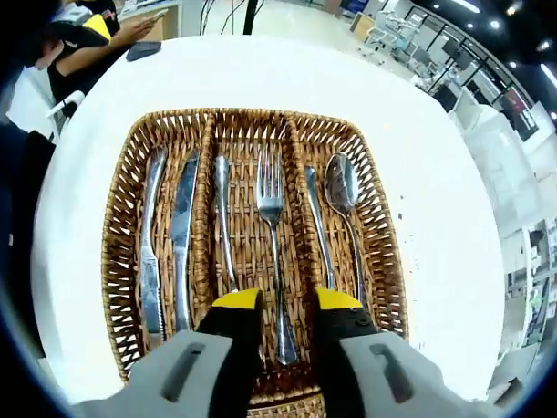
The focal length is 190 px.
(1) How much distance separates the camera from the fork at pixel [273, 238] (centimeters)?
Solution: That's 17.6 cm.
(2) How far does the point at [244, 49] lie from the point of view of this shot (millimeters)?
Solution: Close to 310 mm.
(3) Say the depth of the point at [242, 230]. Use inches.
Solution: The point at [242, 230] sits about 6.9 in away.
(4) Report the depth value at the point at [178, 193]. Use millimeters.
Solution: Approximately 173 mm.
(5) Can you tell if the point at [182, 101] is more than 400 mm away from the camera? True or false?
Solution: false
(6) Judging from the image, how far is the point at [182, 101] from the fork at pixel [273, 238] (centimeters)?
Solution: 23.2 cm
